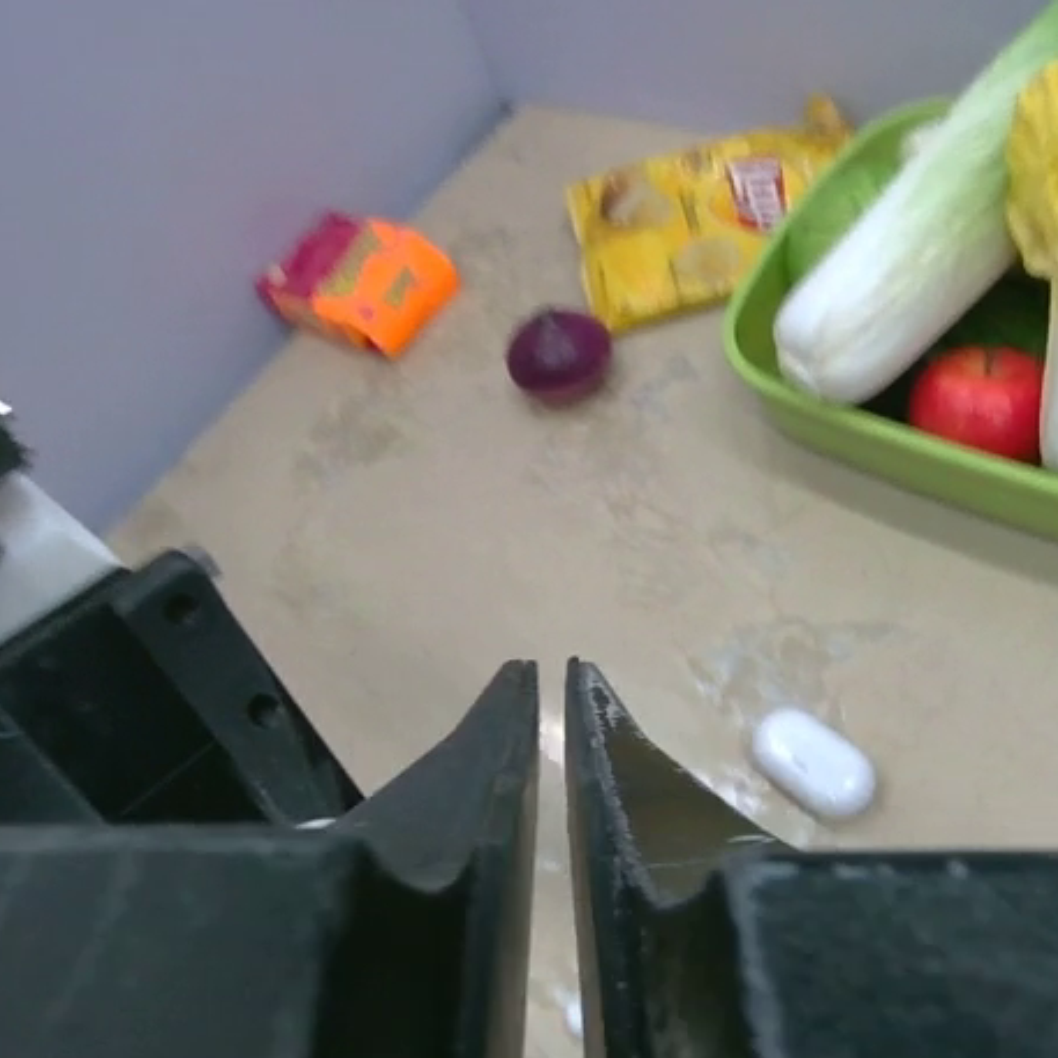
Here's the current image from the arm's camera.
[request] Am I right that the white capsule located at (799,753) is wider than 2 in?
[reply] no
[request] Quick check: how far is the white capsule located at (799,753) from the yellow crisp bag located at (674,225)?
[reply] about 43 cm
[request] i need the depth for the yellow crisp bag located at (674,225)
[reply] about 70 cm
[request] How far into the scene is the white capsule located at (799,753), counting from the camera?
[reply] about 46 cm
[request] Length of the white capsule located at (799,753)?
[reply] about 7 cm
